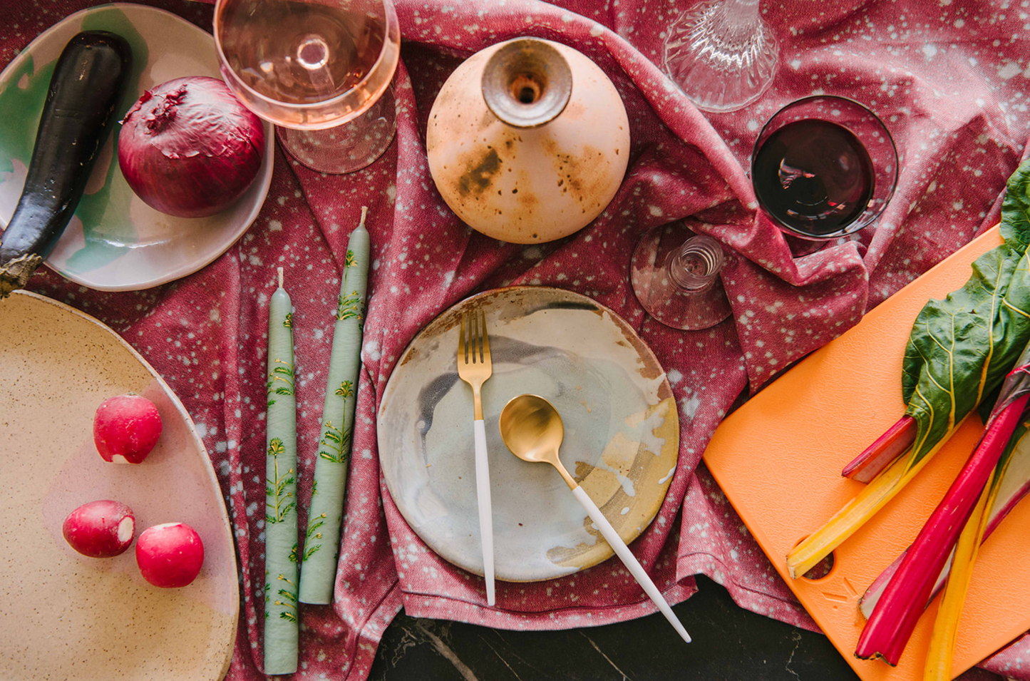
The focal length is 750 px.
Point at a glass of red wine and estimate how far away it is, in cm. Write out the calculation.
Pixel: (824, 167)
Edge pixels: (759, 204), (889, 132)
Size in pixels = √((889 − 759)² + (204 − 132)²) = 149 px
Physical size ≈ 9.6 cm
Depth = focal length × physical size ÷ size in pixels = 750 × 9.6 ÷ 149 = 48.3 cm
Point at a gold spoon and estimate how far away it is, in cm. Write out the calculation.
Pixel: (544, 446)
Edge pixels: (511, 398), (688, 642)
Size in pixels = √((688 − 511)² + (642 − 398)²) = 301 px
Physical size ≈ 19.8 cm
Depth = focal length × physical size ÷ size in pixels = 750 × 19.8 ÷ 301 = 49.3 cm
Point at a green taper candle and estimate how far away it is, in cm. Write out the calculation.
Pixel: (280, 493)
Edge pixels: (280, 267), (280, 672)
Size in pixels = 672 − 267 = 405 px
Physical size ≈ 26.8 cm
Depth = focal length × physical size ÷ size in pixels = 750 × 26.8 ÷ 405 = 49.6 cm
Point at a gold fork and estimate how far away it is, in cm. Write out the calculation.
Pixel: (476, 378)
Edge pixels: (472, 314), (490, 605)
Size in pixels = √((490 − 472)² + (605 − 314)²) = 292 px
Physical size ≈ 19.3 cm
Depth = focal length × physical size ÷ size in pixels = 750 × 19.3 ÷ 292 = 49.6 cm
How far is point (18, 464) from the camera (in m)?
0.494
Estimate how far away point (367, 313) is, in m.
0.516
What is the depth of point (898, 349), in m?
0.505
